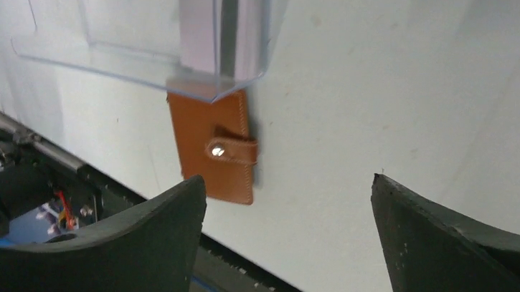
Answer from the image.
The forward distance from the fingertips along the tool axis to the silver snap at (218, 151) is 7.7 cm.
